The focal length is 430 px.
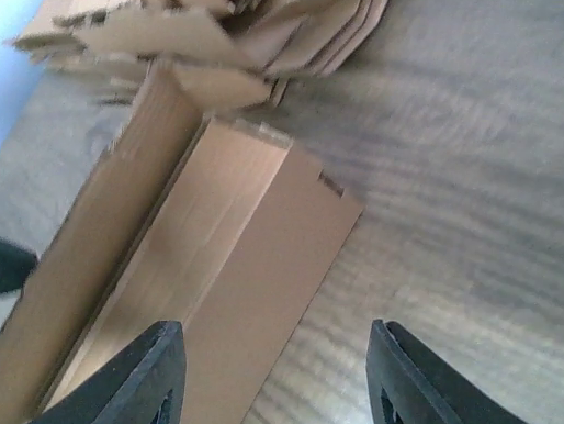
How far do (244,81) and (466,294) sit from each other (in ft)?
0.608

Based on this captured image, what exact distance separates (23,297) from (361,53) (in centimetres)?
24.4

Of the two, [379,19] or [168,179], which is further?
[379,19]

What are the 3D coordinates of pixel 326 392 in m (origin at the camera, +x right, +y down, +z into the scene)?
(0.023, 0.093, 0.227)

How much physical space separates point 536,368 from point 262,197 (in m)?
0.135

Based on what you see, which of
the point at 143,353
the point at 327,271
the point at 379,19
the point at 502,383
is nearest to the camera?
the point at 143,353

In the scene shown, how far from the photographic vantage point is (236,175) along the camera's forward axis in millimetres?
182

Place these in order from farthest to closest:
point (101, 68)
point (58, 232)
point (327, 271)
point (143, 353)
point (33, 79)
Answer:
point (33, 79) > point (101, 68) > point (327, 271) > point (58, 232) > point (143, 353)

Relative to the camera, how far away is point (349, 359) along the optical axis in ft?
0.742

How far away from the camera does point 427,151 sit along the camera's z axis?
24.0cm

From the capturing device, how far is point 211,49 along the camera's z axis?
286mm

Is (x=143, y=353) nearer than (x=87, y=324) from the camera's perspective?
Yes

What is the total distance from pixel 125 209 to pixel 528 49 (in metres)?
0.222

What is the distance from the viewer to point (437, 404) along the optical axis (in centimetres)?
6.5

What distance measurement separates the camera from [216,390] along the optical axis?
0.690ft

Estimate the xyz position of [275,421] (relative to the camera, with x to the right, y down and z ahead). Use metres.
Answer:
(-0.003, 0.113, 0.237)

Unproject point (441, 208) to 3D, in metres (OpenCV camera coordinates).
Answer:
(0.083, -0.002, 0.226)

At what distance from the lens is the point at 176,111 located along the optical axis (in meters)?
0.185

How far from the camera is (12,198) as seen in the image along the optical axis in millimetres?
502

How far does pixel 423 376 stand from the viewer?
0.233 ft

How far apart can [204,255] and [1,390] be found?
0.102 meters

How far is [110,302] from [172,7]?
9.76 inches

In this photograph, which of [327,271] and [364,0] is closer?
[327,271]
